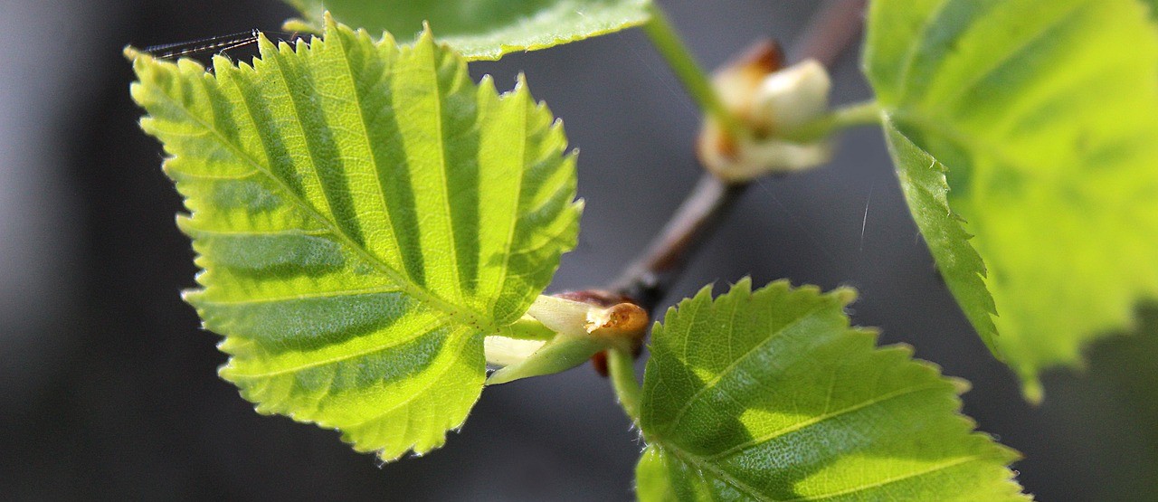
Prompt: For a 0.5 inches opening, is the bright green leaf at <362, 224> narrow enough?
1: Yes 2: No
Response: 2

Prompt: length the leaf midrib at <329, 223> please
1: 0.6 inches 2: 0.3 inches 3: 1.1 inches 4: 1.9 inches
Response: 3

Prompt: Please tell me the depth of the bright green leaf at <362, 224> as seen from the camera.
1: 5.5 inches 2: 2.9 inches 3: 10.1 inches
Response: 2

